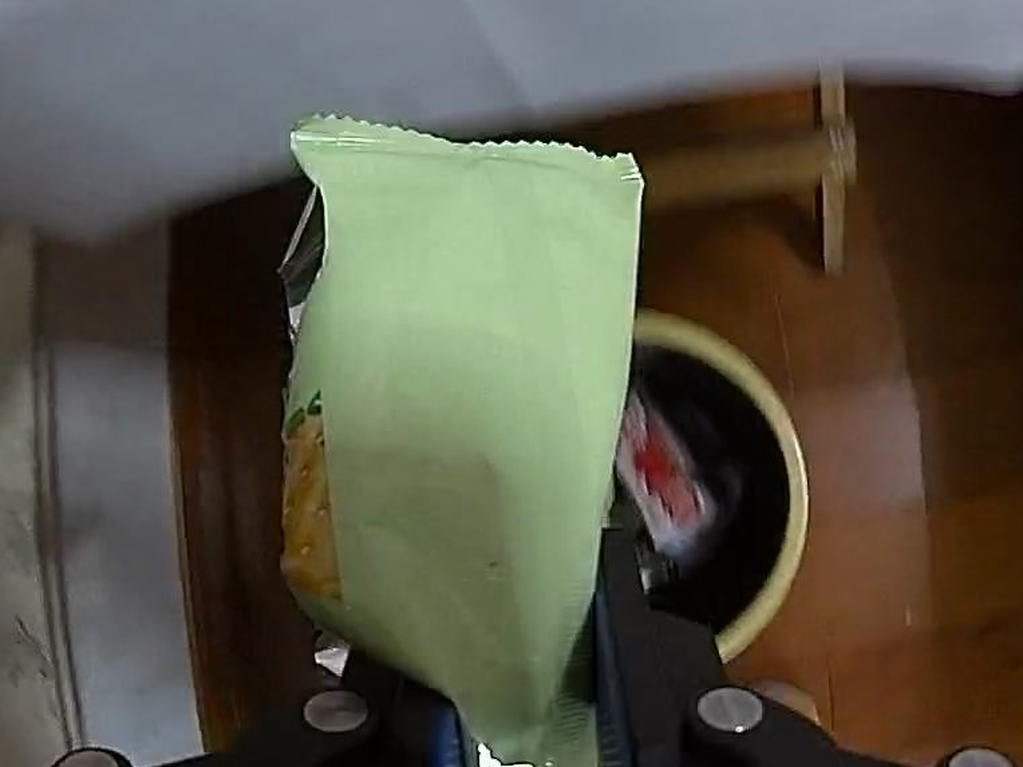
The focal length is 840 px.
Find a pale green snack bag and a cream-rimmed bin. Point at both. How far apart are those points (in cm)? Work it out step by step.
Pale green snack bag: at (470, 427), depth ≈ 9.3 cm
Cream-rimmed bin: at (754, 478), depth ≈ 64.4 cm
Gap in the image plane ≈ 20.8 cm
Depth gap = 64.4 − 9.3 = 55.1 cm
Straight-line distance = √(gap in the image plane² + depth gap²) = √(20.8² + 55.1²) = 58.9 cm
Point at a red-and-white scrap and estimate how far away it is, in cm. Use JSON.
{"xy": [667, 485], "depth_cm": 66.5}
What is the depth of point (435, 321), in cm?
9.4
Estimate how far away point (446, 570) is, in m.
0.092
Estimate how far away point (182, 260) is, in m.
0.938
